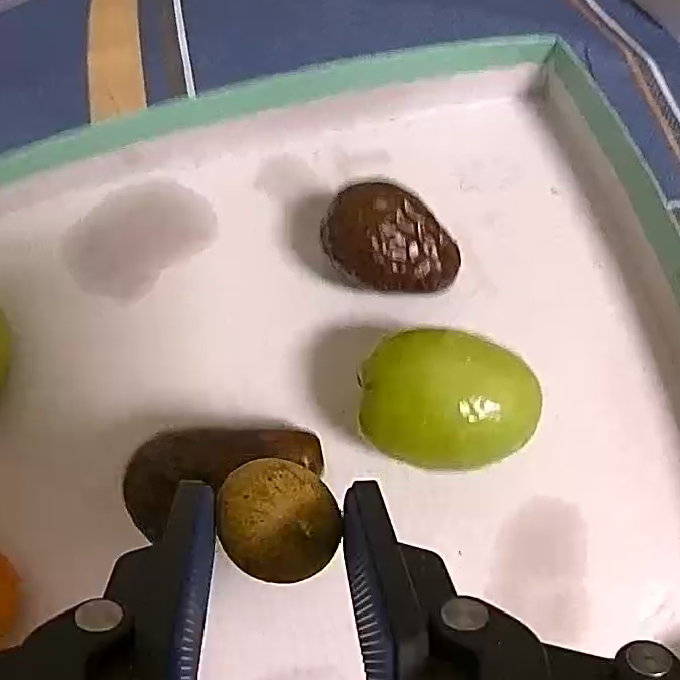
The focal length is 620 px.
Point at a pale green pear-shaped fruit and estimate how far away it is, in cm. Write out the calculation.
Pixel: (450, 401)
Edge pixels: (449, 329), (449, 469)
Size in pixels = 469 - 329 = 140 px
Real size ≈ 3.7 cm
Distance = focal length × real size / size in pixels = 620 × 3.7 / 140 = 16.4 cm
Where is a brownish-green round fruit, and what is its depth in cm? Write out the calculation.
Pixel: (276, 510)
Edge pixels: (279, 459), (279, 582)
Size in pixels = 582 - 459 = 123 px
Real size ≈ 2.5 cm
Distance = focal length × real size / size in pixels = 620 × 2.5 / 123 = 12.6 cm
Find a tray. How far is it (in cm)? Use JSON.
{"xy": [148, 251], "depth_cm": 22.5}
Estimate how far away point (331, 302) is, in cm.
20.6
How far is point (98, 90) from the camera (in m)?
0.259
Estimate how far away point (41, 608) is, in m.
0.181
